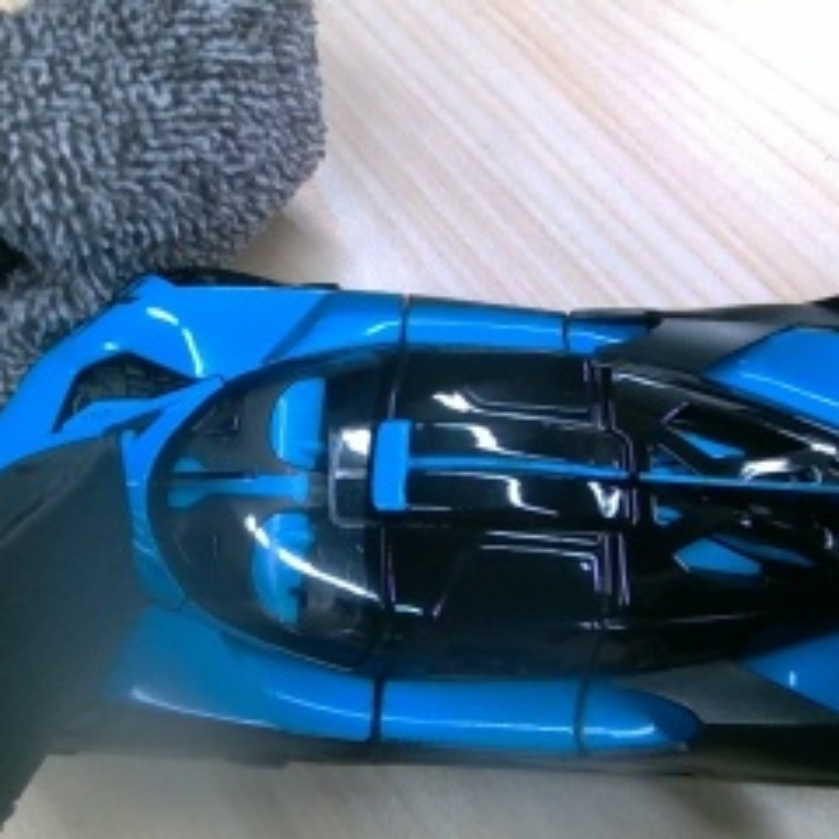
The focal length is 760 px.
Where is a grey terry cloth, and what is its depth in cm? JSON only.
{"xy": [103, 124], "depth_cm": 10.2}
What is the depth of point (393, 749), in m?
0.089
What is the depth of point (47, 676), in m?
0.067
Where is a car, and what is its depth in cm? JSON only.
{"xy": [508, 519], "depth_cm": 8.9}
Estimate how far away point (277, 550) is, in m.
0.093
